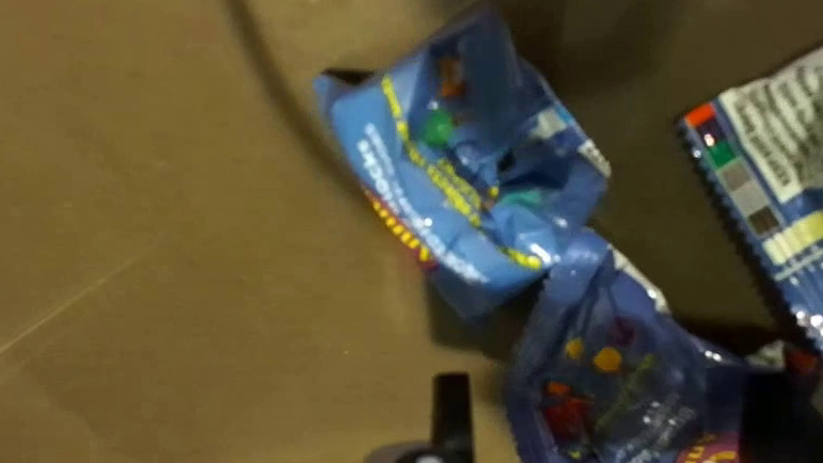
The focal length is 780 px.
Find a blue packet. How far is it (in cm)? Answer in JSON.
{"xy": [472, 154], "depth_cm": 16.2}
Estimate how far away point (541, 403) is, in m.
0.19
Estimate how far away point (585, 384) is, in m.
0.18
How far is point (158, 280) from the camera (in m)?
0.25
